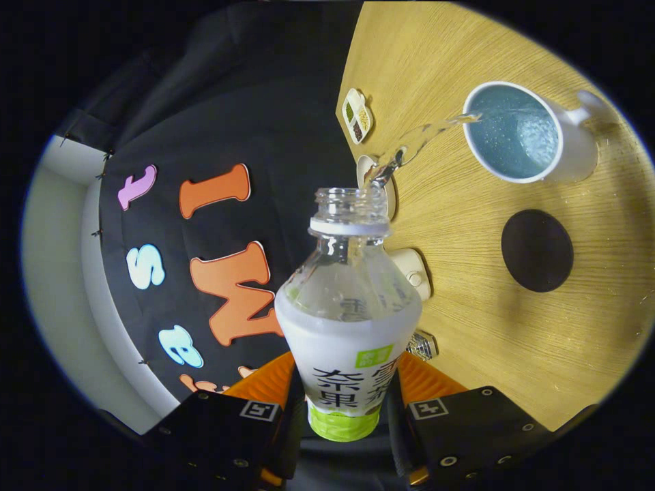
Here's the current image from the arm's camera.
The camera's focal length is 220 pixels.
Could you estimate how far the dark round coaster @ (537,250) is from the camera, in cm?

I'd say 16.7 cm.

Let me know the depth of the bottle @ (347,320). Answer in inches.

It's roughly 2.9 in from the lens.

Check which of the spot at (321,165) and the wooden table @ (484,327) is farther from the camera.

The spot at (321,165) lies farther out.

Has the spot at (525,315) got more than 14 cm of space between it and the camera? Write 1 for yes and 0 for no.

1

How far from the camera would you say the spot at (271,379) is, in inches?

About 3.8 in from the camera.

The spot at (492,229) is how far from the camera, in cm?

Its depth is about 23.8 cm.

